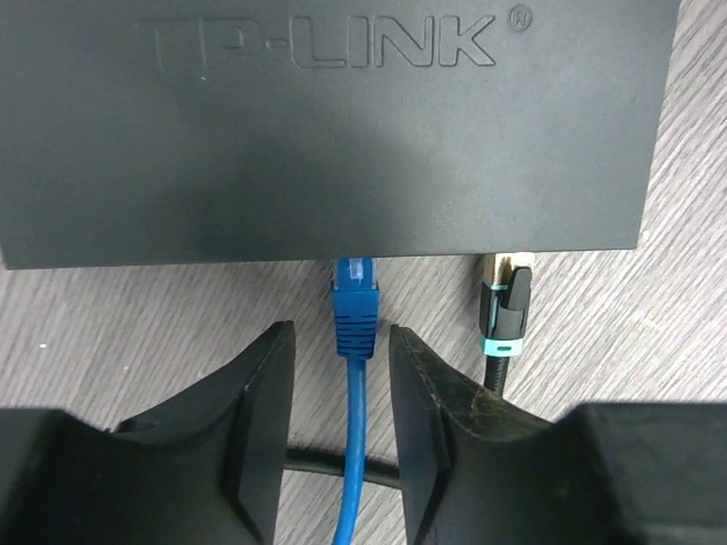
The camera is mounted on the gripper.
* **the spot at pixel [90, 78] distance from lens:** 10.4 centimeters.
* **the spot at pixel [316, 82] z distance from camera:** 10.8 centimeters.
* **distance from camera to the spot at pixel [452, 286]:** 15.4 centimeters.
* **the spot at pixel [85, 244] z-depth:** 11.5 centimeters.
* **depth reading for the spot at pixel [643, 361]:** 16.8 centimeters.
